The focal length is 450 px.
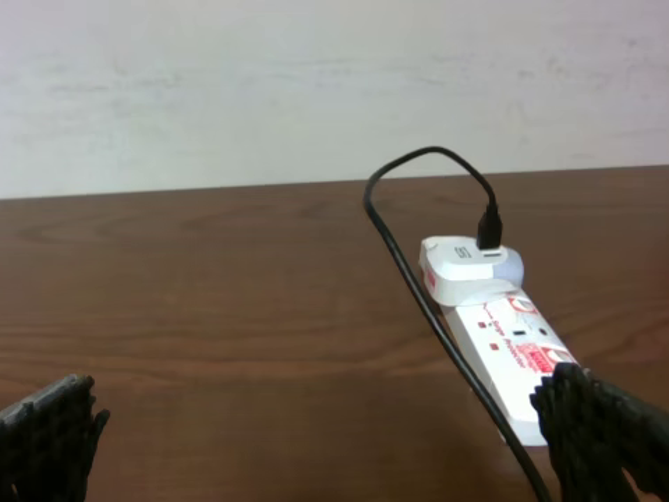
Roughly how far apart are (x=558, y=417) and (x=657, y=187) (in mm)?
615

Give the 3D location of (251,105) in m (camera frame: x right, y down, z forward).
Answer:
(-0.104, -0.182, 0.558)

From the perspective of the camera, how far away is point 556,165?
2.124 ft

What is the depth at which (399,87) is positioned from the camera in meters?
0.567

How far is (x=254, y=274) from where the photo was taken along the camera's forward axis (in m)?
0.429

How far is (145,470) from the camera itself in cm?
25.7

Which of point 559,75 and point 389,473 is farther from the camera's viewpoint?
point 559,75

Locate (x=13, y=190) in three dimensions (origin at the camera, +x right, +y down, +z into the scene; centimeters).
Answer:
(-43.4, -8.2, 57.9)

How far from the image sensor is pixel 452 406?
0.977 feet

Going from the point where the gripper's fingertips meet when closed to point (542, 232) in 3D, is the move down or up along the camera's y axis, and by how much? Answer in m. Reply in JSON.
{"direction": "up", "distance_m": 0.054}

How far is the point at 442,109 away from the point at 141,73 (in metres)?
0.375

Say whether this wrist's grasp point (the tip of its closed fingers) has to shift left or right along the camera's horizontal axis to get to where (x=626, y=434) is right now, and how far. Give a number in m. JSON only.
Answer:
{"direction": "right", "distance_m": 0.052}

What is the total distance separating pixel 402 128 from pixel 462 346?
0.350 m

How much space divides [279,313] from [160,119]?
327 millimetres

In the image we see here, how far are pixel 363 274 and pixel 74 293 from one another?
0.885ft

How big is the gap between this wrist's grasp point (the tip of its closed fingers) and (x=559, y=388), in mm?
52

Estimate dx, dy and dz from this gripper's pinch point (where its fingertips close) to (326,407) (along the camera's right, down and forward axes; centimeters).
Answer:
(0.1, 6.8, 20.1)

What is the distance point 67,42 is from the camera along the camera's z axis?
496 millimetres

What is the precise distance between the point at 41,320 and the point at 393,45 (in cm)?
47.4

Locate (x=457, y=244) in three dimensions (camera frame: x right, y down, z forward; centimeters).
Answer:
(9.4, -0.5, 35.5)

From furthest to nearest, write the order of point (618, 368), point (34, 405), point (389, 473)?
point (618, 368) → point (389, 473) → point (34, 405)

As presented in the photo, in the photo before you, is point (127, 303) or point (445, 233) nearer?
point (127, 303)

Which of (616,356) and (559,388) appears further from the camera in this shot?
(616,356)

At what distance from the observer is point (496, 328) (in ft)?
1.064

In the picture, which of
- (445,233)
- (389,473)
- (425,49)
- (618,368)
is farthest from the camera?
(425,49)

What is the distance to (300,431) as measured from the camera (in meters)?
0.280

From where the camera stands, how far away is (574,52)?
56.8cm
